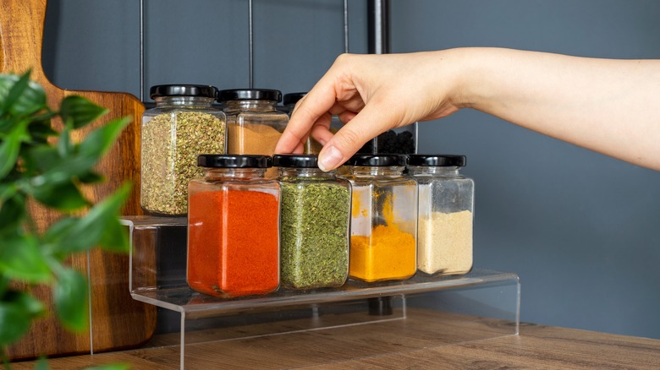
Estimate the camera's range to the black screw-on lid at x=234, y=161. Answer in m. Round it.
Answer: 0.67 m
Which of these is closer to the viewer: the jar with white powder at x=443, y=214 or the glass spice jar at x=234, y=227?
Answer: the glass spice jar
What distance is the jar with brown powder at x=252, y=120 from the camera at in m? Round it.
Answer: 0.77 m
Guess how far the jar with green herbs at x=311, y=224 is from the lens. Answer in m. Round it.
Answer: 0.72 m
